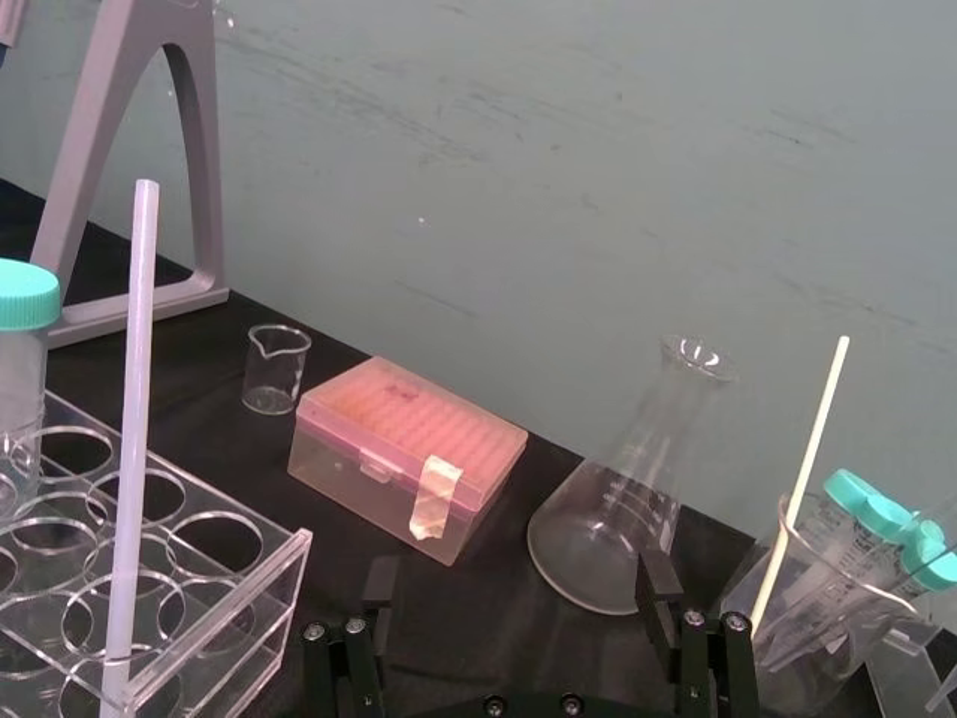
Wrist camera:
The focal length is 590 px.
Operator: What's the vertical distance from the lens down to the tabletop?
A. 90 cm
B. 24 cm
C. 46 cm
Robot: B
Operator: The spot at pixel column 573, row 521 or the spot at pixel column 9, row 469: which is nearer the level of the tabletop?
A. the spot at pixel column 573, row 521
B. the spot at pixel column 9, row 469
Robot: A
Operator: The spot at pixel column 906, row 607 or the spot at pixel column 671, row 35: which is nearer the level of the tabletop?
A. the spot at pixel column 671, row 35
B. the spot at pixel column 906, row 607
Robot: B
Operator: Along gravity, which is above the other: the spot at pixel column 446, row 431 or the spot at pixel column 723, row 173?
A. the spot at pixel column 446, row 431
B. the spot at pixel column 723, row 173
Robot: B
